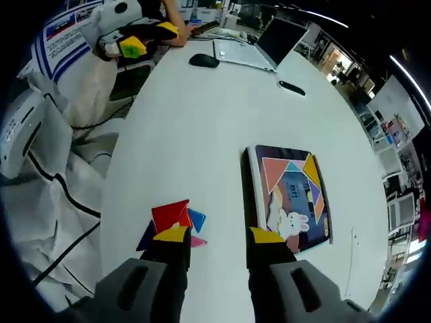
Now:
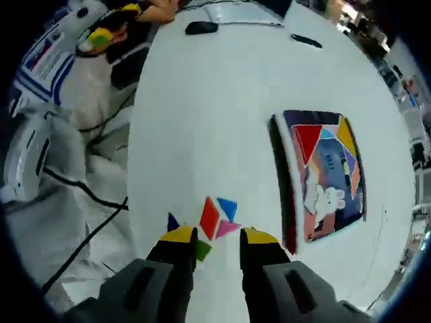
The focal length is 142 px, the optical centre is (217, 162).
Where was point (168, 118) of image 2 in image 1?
[155, 134]
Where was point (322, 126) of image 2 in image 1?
[290, 160]
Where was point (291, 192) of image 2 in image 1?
[255, 213]
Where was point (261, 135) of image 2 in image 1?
[233, 163]
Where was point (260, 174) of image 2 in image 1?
[228, 196]
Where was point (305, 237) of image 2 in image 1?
hidden
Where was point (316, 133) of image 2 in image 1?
[282, 166]
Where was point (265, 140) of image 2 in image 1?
[236, 168]
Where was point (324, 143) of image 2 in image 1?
[290, 175]
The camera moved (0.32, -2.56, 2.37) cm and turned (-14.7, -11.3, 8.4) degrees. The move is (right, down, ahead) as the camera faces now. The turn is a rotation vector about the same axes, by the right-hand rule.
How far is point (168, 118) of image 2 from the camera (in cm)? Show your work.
In image 1: (155, 134)
Lens distortion: too large to triangulate
Depth by eye ≈ 21.7 cm
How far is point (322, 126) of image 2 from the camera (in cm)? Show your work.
In image 1: (290, 160)
Lens distortion: too large to triangulate
Depth by eye ≈ 18.0 cm
